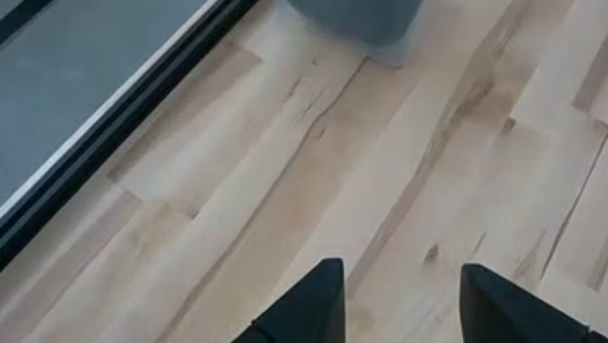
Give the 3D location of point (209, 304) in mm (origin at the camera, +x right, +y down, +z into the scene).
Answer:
(-71, 102, 409)

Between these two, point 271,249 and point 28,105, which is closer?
point 271,249

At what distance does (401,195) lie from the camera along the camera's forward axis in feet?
1.455

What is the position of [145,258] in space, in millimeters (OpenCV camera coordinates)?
(-123, 69, 428)

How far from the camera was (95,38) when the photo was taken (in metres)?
1.575

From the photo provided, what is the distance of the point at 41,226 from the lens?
0.442 m

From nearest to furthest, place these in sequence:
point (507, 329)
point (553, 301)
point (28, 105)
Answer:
point (507, 329), point (553, 301), point (28, 105)

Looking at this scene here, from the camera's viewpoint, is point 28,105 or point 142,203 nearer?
point 142,203

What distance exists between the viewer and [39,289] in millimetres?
421

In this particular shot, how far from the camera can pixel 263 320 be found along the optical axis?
7.7 cm

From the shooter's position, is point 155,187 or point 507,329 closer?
point 507,329

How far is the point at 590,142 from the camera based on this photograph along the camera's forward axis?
45.7cm

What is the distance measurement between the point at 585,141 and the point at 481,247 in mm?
149

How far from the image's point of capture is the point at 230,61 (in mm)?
514

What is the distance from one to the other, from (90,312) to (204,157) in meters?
0.151

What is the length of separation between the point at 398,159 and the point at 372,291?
0.120 metres

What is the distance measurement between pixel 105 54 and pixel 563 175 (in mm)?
1385

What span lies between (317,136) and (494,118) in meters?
0.165

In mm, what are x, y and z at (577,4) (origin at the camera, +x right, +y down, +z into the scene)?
(289, -177, 534)

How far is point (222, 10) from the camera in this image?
528 mm

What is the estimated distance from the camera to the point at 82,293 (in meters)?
0.418

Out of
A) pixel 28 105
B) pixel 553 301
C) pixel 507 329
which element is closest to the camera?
pixel 507 329

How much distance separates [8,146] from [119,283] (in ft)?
3.939
